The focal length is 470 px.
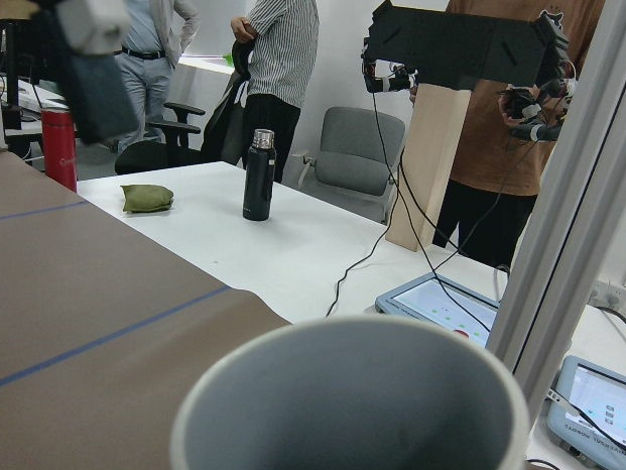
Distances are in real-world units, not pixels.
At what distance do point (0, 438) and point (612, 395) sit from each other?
2.600 ft

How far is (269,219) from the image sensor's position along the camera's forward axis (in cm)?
123.9

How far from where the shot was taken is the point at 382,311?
0.858m

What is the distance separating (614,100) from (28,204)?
915mm

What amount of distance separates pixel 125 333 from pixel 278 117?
1.885 metres

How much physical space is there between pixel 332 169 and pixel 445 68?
1.492 metres

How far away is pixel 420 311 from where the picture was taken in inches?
33.41

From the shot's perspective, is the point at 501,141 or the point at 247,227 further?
the point at 501,141

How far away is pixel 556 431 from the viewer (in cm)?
62.1

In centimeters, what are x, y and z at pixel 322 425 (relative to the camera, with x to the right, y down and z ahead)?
(0.3, 6.4, 15.6)

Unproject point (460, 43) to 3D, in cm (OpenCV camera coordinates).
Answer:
(31.2, -40.6, 98.6)

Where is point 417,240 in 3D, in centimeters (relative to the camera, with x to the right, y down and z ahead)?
(26.2, 1.4, 116.1)

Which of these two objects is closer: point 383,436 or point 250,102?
point 383,436

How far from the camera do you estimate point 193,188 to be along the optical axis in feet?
4.514

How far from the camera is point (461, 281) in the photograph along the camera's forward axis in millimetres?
1040

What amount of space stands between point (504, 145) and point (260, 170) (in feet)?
2.377

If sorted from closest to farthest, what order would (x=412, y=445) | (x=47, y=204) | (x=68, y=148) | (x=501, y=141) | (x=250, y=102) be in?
(x=412, y=445), (x=47, y=204), (x=68, y=148), (x=501, y=141), (x=250, y=102)

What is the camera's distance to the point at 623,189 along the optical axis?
33.9 centimetres

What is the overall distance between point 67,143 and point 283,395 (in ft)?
3.607

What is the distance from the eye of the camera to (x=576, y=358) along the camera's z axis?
77.8 cm

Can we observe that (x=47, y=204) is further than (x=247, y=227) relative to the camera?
No

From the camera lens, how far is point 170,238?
1.046 metres

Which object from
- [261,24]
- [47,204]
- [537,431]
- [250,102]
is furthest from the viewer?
[250,102]
